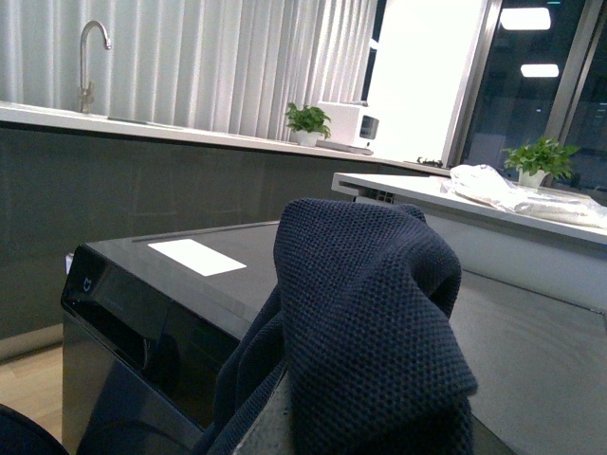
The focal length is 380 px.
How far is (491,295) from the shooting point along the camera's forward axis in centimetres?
59.6

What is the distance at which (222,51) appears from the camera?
2137mm

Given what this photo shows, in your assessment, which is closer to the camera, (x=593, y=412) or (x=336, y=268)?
(x=336, y=268)

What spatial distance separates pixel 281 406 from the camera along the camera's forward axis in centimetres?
6.3

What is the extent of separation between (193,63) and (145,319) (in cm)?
194.2

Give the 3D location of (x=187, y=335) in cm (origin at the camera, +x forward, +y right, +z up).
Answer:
(34.9, -10.8, -9.6)

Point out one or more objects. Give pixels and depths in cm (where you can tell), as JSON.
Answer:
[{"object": "clothes", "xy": [370, 314], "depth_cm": 6.5}, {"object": "tap", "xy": [82, 68]}]

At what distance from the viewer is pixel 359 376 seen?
6.0 centimetres

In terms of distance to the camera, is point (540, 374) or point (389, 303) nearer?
point (389, 303)

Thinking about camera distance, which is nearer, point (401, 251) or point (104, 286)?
point (401, 251)

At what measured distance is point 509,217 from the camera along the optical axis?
0.65 m

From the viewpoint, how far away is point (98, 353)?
16.40 inches

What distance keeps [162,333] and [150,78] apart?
1.79 m

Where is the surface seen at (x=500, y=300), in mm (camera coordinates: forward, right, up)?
(584, 305, -106)

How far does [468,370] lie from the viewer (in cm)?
6.3

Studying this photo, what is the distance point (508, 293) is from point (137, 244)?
57.5 centimetres

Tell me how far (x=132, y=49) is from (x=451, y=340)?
6.648 feet

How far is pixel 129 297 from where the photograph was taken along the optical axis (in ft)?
1.29
